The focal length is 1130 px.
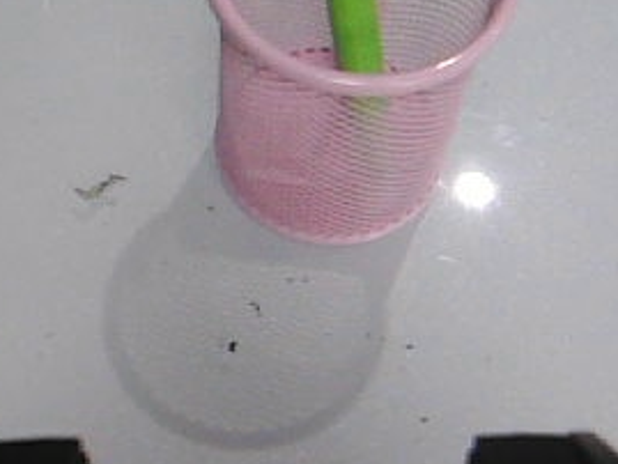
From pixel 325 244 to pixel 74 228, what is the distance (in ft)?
0.280

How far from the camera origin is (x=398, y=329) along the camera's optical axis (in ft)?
1.220

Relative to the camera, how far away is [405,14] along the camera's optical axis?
38.0 cm

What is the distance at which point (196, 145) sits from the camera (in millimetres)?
400

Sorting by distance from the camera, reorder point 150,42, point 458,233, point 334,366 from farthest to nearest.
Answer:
point 150,42
point 458,233
point 334,366

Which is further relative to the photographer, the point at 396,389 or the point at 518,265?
the point at 518,265

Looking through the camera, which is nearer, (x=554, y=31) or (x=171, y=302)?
(x=171, y=302)

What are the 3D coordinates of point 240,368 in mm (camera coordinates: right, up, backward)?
(-22, -44, -362)

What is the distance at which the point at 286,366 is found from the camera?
36.3 centimetres

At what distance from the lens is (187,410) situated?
0.354 m

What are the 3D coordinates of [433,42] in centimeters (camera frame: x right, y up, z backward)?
(4.1, 6.2, -37.4)

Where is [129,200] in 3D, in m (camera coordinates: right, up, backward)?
(-0.062, 0.011, -0.388)

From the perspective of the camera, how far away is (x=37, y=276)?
14.63 inches

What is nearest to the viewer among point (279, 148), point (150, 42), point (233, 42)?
point (233, 42)

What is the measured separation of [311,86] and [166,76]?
127 millimetres

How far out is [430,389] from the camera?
363 millimetres

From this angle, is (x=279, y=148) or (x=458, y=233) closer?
(x=279, y=148)

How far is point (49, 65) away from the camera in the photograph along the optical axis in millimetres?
412

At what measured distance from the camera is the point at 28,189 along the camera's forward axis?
38.7cm

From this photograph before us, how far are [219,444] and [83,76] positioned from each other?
148 millimetres

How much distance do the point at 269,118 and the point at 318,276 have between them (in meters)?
0.070

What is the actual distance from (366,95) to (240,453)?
0.396ft

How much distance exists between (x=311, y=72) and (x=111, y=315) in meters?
0.118
